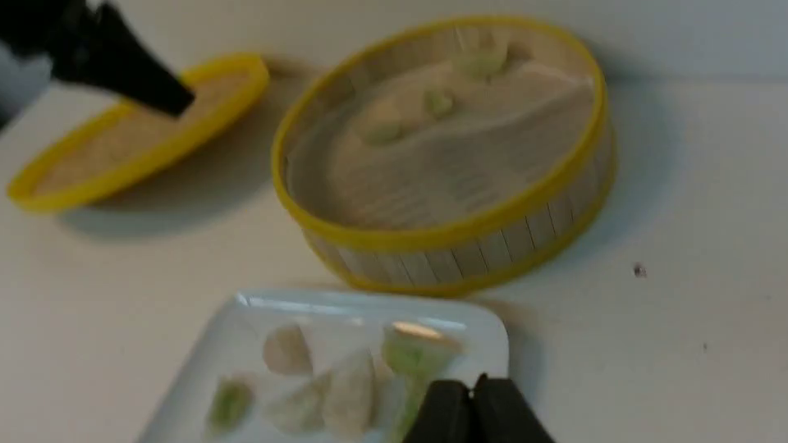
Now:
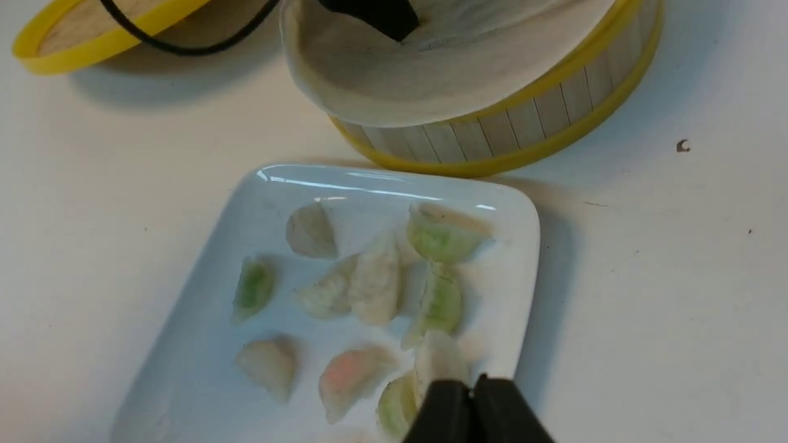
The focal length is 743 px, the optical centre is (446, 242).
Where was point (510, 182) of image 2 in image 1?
[480, 302]
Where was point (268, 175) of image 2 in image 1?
[248, 299]
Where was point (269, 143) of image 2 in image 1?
[250, 270]
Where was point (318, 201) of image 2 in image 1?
[295, 322]
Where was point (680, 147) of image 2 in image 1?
[637, 269]
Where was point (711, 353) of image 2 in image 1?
out of view
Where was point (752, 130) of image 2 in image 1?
[699, 255]
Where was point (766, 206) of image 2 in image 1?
[715, 323]
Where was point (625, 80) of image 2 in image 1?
[582, 211]
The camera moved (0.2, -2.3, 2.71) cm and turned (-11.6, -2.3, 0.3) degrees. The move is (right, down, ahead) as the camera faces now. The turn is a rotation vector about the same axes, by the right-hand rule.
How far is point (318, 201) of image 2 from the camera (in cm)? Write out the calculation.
Match in image 1: (295, 322)
Lens distortion: small
Without the rotation = (295, 322) rotated by (11.6, 2.3, -0.3) degrees = (326, 172)
Disparity in y = 172 − 201 = -29 px
Pixels from centre = 172 − 242 = -70 px
Depth = (focal length × move down − pixels from centre × move ahead) / disparity = (743 × (-2.3) − (-70) × 2.71) / (-29) = (-1708.9 − (-189.7)) / (-29) = -1519.2 / (-29) = 52.4 cm
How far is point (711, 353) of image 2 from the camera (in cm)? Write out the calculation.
Match in image 1: out of view, so can't triangulate
Depth by eye ≈ 39.8 cm
